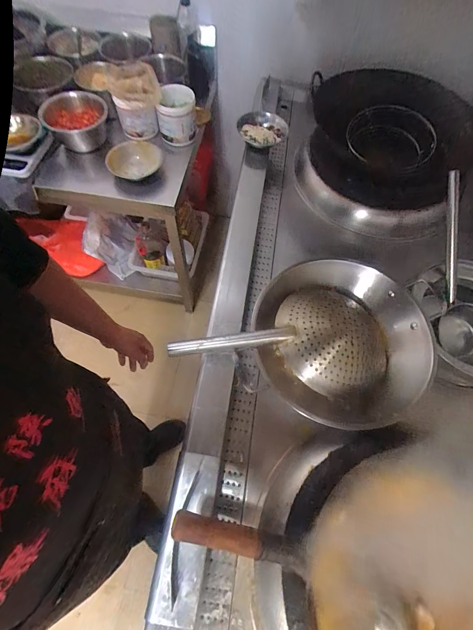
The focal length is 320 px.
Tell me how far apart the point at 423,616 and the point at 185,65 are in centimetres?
148.4

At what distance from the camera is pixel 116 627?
43.84 inches

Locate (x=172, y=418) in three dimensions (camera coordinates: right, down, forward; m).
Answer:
(-0.290, 0.470, 1.435)

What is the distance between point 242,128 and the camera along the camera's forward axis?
0.991m

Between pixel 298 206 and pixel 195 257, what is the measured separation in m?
0.673

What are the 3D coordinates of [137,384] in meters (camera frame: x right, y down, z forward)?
(-0.465, 0.326, 1.484)

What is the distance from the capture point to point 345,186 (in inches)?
48.59

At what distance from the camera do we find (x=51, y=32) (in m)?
1.110

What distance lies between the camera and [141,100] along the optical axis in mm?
939

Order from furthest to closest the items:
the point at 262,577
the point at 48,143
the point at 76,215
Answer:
the point at 76,215 → the point at 48,143 → the point at 262,577

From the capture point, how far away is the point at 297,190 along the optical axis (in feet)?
3.319

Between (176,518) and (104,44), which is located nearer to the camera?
(176,518)

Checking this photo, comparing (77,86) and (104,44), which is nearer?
(77,86)

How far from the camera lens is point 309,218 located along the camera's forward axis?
3.293 ft

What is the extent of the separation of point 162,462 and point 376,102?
1.480 metres

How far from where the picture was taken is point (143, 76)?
98.3 cm

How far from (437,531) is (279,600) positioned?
0.294 metres

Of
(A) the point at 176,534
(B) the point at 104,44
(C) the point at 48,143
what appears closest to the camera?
(A) the point at 176,534

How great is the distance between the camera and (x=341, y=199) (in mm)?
945

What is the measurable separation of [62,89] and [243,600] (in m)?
1.469

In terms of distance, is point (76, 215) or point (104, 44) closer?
point (104, 44)

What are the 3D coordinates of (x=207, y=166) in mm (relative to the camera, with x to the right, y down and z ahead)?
(-133, -685, 1454)

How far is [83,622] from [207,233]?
161.6 centimetres
